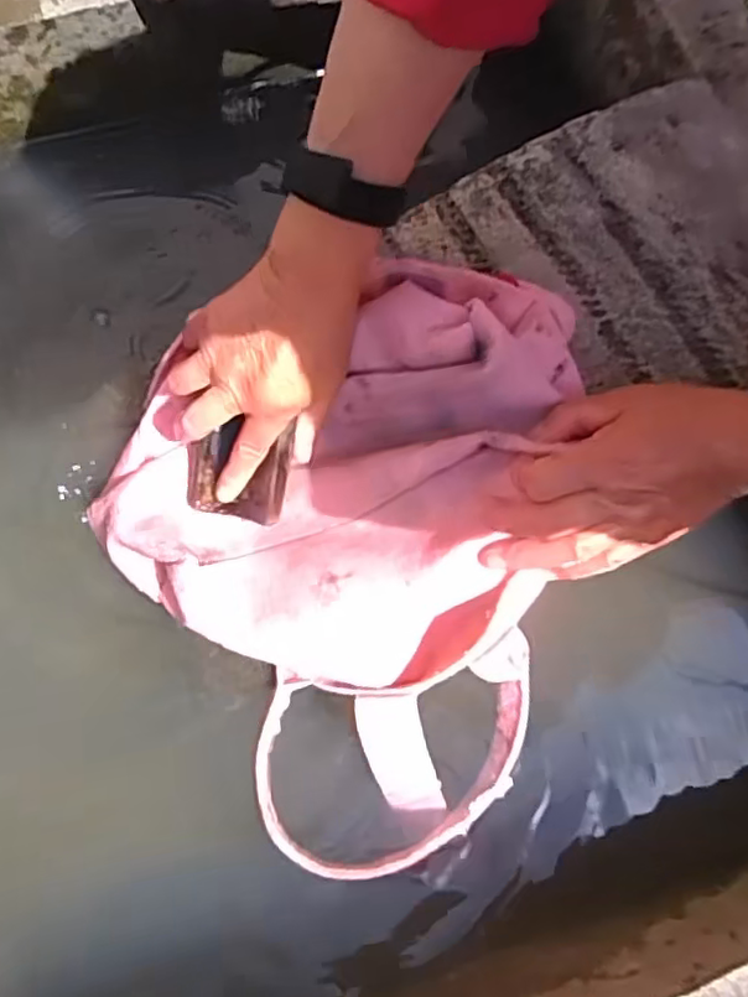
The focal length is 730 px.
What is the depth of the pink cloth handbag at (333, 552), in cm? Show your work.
Edges: (384, 264), (380, 878)
True size ~ 38.1 cm
Size in pixels = sqrt((384 - 380)**2 + (878 - 264)**2) = 614 px
Distance = focal length * true size / size in pixels = 730 * 38.1 / 614 = 45.3 cm
